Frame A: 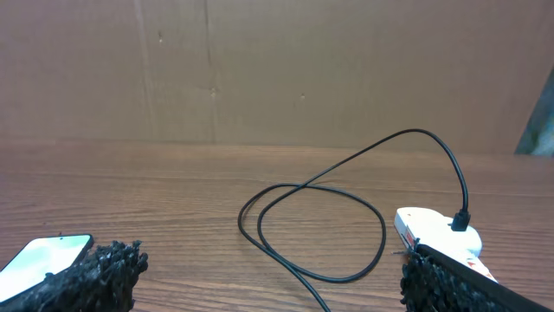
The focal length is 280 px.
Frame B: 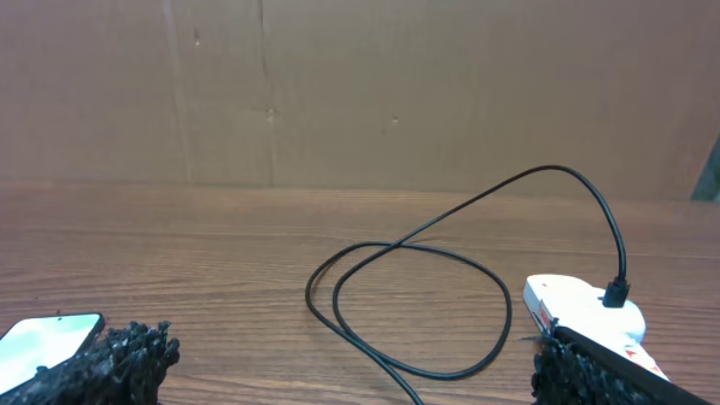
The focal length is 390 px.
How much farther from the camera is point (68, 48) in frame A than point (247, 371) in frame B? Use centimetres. 27.0 centimeters
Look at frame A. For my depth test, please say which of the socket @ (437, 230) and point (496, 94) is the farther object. Point (496, 94)
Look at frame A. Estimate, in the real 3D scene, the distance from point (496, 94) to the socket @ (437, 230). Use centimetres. 42.8 centimeters
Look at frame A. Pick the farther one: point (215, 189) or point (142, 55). Point (142, 55)
